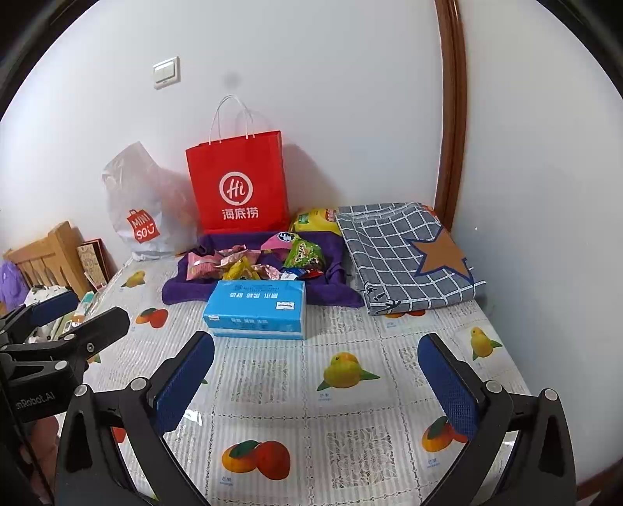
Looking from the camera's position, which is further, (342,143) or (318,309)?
(342,143)

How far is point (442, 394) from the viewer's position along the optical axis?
79 millimetres

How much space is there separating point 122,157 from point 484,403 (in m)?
0.658

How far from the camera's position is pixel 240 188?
0.525 meters

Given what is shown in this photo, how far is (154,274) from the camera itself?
1.678 ft

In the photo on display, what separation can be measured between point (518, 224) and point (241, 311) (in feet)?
1.886

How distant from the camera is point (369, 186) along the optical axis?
0.661 metres

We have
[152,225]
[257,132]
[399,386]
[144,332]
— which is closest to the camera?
[399,386]

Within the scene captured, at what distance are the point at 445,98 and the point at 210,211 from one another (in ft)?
2.383

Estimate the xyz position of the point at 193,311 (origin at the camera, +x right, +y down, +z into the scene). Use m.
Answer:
(-0.237, 0.090, 0.414)

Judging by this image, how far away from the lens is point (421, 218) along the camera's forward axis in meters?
0.560

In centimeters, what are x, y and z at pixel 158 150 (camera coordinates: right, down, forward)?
(-47.3, -34.4, 54.4)

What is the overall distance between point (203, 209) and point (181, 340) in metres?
0.340

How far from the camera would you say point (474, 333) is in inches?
13.58

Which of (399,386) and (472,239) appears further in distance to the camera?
(472,239)

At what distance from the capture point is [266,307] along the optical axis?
0.345 m

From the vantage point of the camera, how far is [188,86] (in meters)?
0.451

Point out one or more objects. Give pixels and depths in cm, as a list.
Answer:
- blue tissue box [257, 308]: 34.5 cm
- folded grey checked cloth [401, 249]: 52.3 cm
- purple towel [187, 290]: 42.4 cm
- red paper bag [238, 187]: 52.4 cm
- white plastic bag [144, 210]: 47.6 cm
- green packet [304, 251]: 46.7 cm
